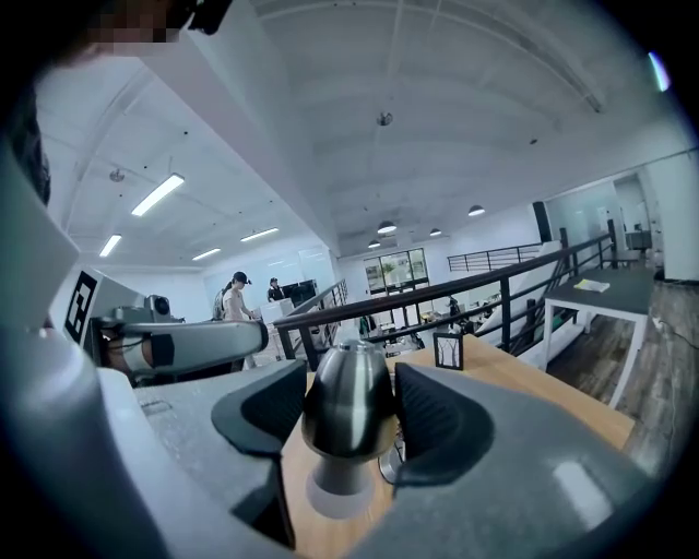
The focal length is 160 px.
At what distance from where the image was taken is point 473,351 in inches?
23.35

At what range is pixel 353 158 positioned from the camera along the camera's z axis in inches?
119.70

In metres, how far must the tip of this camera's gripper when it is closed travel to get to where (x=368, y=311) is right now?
0.85

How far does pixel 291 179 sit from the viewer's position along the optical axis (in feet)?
4.39

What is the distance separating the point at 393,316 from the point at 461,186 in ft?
22.24

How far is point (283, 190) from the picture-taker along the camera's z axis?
1.47 metres

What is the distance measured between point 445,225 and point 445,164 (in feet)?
12.19

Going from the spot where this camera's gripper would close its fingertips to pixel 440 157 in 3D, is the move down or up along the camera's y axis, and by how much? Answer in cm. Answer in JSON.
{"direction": "up", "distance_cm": 302.2}

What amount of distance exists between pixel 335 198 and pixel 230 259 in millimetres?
4278

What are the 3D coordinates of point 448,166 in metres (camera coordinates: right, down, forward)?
(2.635, -3.036, 3.546)

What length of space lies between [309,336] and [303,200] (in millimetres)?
1565

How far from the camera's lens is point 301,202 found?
184.6cm

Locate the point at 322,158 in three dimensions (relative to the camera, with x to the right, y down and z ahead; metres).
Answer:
(-0.564, -2.435, 2.879)

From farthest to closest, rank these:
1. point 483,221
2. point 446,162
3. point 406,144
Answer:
point 483,221 → point 446,162 → point 406,144

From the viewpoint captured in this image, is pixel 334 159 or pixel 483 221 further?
pixel 483 221

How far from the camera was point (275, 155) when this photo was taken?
98.3 cm

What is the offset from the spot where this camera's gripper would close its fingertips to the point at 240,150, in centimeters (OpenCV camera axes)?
(-71.0, -89.6, 68.5)

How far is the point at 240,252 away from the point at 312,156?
424.7 centimetres

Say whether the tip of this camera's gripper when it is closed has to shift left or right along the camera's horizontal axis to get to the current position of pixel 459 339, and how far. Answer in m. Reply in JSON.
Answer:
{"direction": "right", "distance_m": 0.384}

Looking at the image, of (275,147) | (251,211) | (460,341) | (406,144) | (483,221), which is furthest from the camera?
(483,221)

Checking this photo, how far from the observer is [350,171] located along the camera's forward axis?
3.49 meters

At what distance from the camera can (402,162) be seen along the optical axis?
3.34 metres

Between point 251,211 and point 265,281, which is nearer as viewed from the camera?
point 251,211

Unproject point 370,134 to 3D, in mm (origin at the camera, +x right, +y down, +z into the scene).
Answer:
(367, -2624, 2420)

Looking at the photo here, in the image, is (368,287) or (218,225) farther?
(368,287)

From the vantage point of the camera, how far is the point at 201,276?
16.757ft

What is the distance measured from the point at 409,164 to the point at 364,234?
3.66m
